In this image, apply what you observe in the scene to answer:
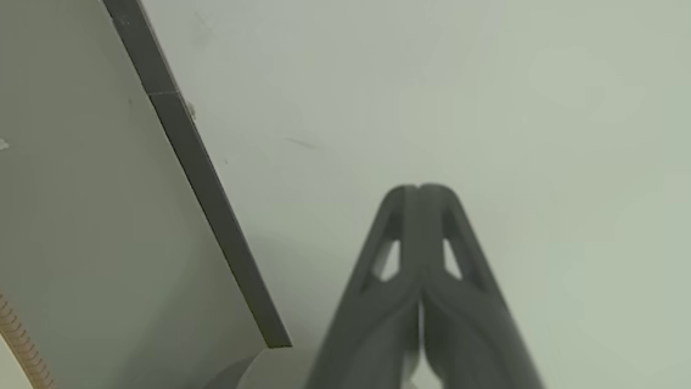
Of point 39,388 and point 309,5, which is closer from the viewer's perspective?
point 39,388

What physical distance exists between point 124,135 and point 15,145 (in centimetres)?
17.2

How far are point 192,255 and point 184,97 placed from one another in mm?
247

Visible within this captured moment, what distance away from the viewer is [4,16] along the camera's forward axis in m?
0.62

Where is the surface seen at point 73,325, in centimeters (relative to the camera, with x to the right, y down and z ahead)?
(-29.4, 14.1, 71.3)

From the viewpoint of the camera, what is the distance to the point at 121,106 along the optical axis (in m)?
0.79

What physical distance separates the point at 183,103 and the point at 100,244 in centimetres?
20.8

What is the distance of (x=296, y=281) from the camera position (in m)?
0.96

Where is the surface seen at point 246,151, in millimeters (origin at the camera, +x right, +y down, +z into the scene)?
(-136, -62, 857)

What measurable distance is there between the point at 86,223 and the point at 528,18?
1.798 feet

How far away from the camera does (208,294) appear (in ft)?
3.19

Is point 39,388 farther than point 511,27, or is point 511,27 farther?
point 511,27

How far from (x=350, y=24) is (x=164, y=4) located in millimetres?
236

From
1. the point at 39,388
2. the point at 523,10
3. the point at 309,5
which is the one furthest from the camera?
the point at 309,5

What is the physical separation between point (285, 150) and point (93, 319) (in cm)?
30.3

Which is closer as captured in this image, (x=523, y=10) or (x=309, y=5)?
(x=523, y=10)

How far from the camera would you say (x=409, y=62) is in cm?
66.3

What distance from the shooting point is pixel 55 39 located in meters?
0.69

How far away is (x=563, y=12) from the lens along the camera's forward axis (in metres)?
0.56

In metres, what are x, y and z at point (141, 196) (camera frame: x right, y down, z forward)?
(-0.266, 0.000, 0.833)

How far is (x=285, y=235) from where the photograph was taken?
934 mm

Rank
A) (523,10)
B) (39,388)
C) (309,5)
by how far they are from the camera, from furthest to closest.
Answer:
(309,5)
(523,10)
(39,388)

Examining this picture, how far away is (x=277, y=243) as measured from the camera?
0.94 meters
